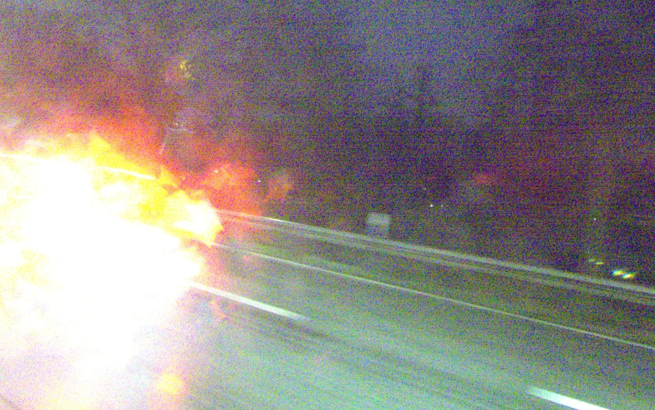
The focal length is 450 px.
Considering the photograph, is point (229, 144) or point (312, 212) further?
point (229, 144)

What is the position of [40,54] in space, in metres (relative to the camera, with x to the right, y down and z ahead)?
(-20.24, -10.23, 32.73)

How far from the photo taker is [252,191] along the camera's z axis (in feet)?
56.0

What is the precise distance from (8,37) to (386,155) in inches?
2041

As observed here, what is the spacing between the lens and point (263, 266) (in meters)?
9.12

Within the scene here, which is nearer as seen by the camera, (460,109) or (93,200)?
(93,200)

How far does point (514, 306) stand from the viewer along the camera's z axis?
8.05 meters

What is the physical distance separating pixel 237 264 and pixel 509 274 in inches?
206

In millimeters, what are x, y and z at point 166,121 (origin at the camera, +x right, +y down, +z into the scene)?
(-10671, -5301, 30374)

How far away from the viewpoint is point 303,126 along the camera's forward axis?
51.9 ft

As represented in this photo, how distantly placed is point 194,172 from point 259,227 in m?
10.4

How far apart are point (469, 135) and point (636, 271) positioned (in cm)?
1659

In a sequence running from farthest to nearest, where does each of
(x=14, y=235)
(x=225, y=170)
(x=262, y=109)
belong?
(x=225, y=170) → (x=262, y=109) → (x=14, y=235)

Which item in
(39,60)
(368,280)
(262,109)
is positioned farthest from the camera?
(39,60)

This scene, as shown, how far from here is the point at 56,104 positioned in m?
34.6

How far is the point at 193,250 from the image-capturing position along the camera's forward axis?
5.07m

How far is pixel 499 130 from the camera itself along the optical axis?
10853 millimetres

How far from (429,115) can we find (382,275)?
36.0m

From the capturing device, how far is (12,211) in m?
4.83

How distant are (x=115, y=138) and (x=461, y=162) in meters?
32.5

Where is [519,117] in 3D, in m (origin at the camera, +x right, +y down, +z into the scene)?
(4.64, -2.02, 10.57)

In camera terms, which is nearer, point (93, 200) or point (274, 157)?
point (93, 200)

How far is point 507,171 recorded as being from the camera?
4647 cm
